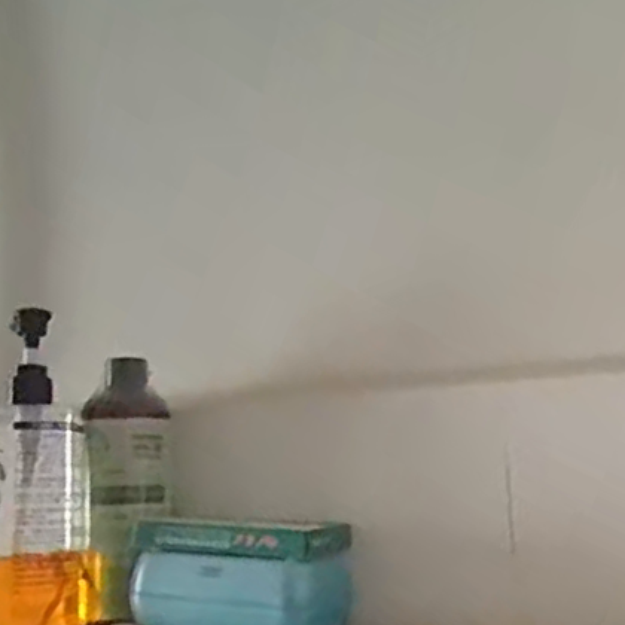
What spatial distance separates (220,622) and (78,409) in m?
0.170

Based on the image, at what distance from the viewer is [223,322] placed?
660 mm

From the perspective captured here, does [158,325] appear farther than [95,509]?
Yes

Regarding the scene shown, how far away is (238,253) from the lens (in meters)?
0.671

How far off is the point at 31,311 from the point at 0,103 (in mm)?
324

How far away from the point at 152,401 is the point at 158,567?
112 millimetres

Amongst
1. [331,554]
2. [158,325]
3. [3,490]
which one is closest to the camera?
[331,554]

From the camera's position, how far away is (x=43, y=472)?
1.720 ft

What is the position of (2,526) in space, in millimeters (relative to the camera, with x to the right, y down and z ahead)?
(-181, 124, 518)

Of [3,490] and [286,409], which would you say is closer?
[3,490]

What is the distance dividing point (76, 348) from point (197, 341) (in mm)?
98

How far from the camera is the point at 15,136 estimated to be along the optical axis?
2.653 feet

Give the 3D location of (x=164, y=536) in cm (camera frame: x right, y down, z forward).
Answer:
(-8.2, 12.4, 49.7)

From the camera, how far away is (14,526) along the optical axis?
1.695 ft

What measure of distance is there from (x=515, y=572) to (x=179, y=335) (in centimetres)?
27.3

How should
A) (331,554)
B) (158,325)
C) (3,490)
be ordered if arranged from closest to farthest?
(331,554) < (3,490) < (158,325)

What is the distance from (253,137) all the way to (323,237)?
0.293 feet

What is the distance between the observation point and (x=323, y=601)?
48.2 centimetres

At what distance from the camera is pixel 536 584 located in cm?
55.0

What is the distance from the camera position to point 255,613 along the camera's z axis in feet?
1.490

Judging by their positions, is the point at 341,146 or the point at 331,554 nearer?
the point at 331,554

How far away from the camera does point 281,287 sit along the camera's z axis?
682mm

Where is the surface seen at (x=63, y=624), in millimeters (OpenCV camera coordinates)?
(-142, 177, 505)
